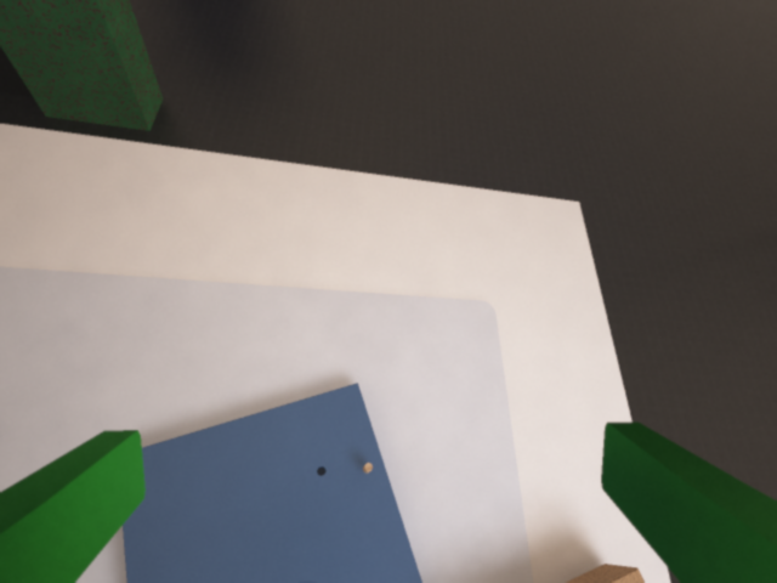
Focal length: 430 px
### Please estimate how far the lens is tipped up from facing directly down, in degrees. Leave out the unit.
30

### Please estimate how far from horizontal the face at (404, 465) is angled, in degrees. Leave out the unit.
0

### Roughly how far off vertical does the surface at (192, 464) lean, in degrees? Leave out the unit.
90

